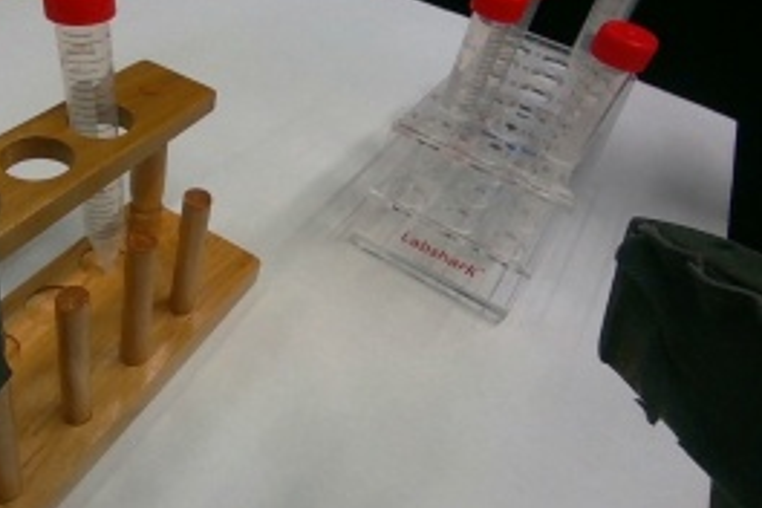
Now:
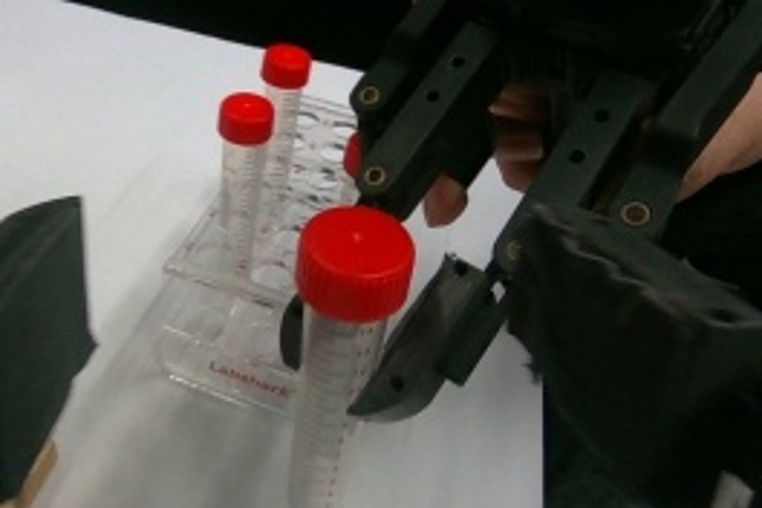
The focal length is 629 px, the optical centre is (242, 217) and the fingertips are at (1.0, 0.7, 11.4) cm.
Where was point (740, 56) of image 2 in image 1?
out of view
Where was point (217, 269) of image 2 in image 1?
[443, 134]
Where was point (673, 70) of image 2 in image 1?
out of view
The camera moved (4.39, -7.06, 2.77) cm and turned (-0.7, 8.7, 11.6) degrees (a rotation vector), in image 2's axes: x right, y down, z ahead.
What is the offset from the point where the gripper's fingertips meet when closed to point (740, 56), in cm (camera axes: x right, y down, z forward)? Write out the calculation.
Same point in image 1: out of view, so can't triangulate
Depth ≈ 12.1 cm
Right of the camera = (x − centre x) × depth ÷ focal length = (740 − 242) × 12.1 ÷ 629 = 9.6 cm
Down from the camera = (y − centre y) × depth ÷ focal length = (56 − 217) × 12.1 ÷ 629 = -3.1 cm
Offset = (right, down, depth) − fingertips = (9.6, -3.1, 12.1) − (1.0, 0.7, 11.4) = (8.6, -3.8, 0.7) cm
Would closing now pinch that exact spot? no
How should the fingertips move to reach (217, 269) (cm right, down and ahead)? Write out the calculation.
Same point in image 1: (443, 134)
Lens distortion: small
With the camera's turn undone = (443, 134) rotated by (0.7, -8.7, -11.6) degrees = (322, 101)
Shift in y = 101 − 269 = -168 px
Pixels from centre = 101 − 217 = -116 px
Depth = (focal length × move down − pixels from centre × move ahead) ÷ shift = (629 × (-7.06) − (-116) × 2.77) ÷ (-168) = (-4440.74 − (-321.32)) ÷ (-168) = -4119.42 ÷ (-168) = 24.5 cm
Right of the camera = (x − centre x) × depth ÷ focal length = (217 − 242) × 24.5 ÷ 629 = -1.0 cm
Down from the camera = (y − centre y) × depth ÷ focal length = (269 − 217) × 24.5 ÷ 629 = 2.0 cm
Offset = (right, down, depth) − fingertips = (-1.0, 2.0, 24.5) − (1.0, 0.7, 11.4) = (-2.0, 1.3, 13.1) cm
Would closing now pinch that exact spot? no
